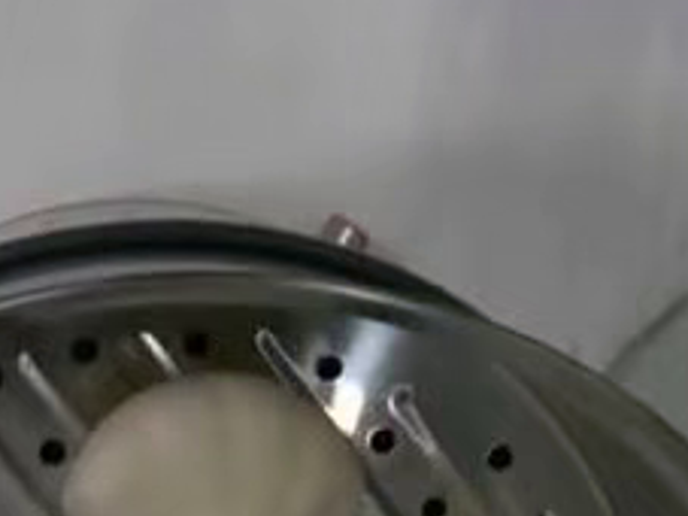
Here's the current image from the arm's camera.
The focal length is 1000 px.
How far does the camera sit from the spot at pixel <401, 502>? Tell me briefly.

The depth is 27.1 cm.

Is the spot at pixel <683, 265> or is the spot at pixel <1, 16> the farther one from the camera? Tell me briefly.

The spot at pixel <683, 265> is further.

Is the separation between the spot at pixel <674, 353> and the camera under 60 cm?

yes

